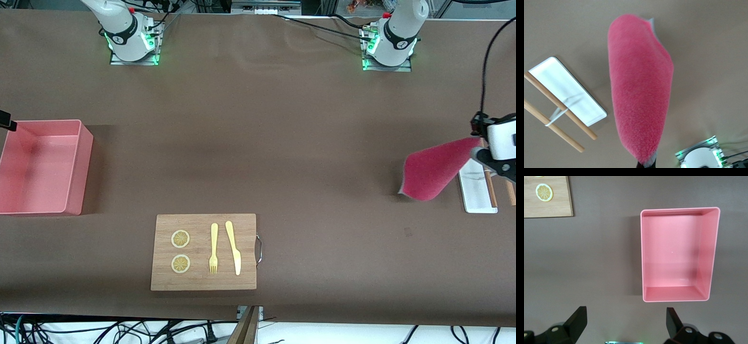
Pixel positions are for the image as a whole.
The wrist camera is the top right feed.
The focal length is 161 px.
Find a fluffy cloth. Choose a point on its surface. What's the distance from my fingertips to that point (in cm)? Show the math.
Where the fingertips would meet: at (647, 161), depth ≈ 16.4 cm
Fluffy cloth: at (640, 85), depth ≈ 15.7 cm
Ahead = object depth - fingertip depth = 15.7 - 16.4 = -0.7 cm
Right of the fingertips ≈ -0.6 cm
Down from the fingertips ≈ -7.7 cm
Distance = √(ahead² + right² + down²) = √((-0.7)² + (-0.6)² + (-7.7)²) = 7.8 cm
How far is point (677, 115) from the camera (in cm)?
61.0
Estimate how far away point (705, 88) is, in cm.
56.6
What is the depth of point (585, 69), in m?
0.473
